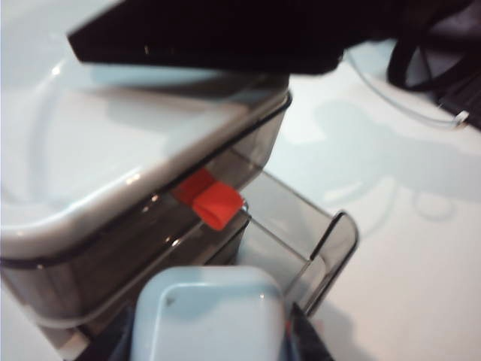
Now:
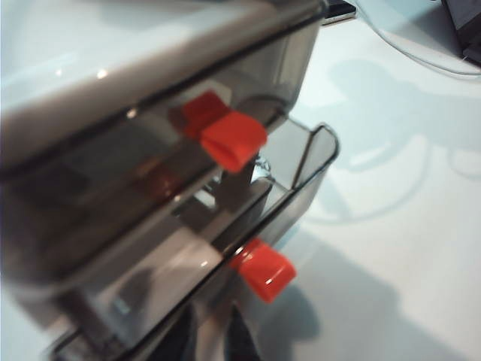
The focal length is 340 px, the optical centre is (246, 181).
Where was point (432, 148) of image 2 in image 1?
[399, 190]
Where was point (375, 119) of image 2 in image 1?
[350, 159]
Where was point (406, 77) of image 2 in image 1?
[383, 121]
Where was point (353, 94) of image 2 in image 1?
[333, 134]
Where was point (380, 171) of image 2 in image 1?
[349, 208]
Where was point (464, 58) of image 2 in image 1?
[440, 105]
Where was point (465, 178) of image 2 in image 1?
[426, 220]
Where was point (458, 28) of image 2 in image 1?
[433, 78]
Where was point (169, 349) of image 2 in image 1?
on the gripper
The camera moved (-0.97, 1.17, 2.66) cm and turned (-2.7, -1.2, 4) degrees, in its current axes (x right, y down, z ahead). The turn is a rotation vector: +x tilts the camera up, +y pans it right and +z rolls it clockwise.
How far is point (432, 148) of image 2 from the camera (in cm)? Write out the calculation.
Same point in image 1: (399, 190)
Lens distortion: small
Without the rotation = (399, 190) rotated by (2.7, 1.2, -4) degrees = (407, 163)
Shift in x = 407 - 432 = -25 px
Pixels from centre = 407 - 246 = 161 px
Depth = (focal length * move right - pixels from centre * move ahead) / shift = (340 * (-0.97) - 161 * 2.66) / (-25) = (-329.8 - 428.26) / (-25) = -758.06 / (-25) = 30.3 cm
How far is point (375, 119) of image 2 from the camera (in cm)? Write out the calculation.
Same point in image 1: (350, 159)
Lens distortion: small
Without the rotation = (350, 159) rotated by (2.7, 1.2, -4) degrees = (356, 135)
Shift in x = 356 - 375 = -19 px
Pixels from centre = 356 - 246 = 110 px
Depth = (focal length * move right - pixels from centre * move ahead) / shift = (340 * (-0.97) - 110 * 2.66) / (-19) = (-329.8 - 292.6) / (-19) = -622.4 / (-19) = 32.8 cm
